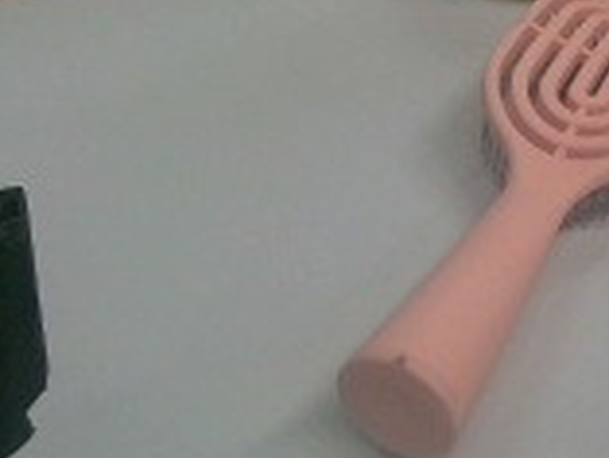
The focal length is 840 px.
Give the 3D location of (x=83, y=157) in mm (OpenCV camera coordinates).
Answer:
(-79, -26, 311)

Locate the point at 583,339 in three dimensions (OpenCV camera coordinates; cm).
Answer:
(7.9, 3.1, 23.1)

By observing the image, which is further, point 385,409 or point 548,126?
point 548,126

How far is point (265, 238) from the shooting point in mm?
272

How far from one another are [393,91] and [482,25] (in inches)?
2.64

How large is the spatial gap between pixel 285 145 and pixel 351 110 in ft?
0.107

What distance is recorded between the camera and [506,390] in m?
0.220

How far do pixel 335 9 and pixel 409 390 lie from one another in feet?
0.798

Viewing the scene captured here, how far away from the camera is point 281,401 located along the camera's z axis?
8.81 inches

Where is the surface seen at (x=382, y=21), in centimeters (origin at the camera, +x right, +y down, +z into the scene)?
(3.6, -9.4, 37.4)

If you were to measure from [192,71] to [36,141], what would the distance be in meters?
0.069

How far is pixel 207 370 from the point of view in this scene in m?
0.234

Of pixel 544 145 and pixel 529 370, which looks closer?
pixel 529 370

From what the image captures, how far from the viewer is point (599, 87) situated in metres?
0.274

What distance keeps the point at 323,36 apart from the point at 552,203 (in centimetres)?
16.2

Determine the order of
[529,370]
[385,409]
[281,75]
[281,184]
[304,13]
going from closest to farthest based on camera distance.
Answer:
[385,409] < [529,370] < [281,184] < [281,75] < [304,13]

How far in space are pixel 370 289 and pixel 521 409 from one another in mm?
59

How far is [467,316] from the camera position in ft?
0.645

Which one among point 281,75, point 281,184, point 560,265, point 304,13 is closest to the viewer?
point 560,265

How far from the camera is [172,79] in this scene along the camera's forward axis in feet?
1.140

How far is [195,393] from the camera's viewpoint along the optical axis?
0.228m

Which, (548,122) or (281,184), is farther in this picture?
(281,184)

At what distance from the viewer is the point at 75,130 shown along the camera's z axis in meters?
0.324
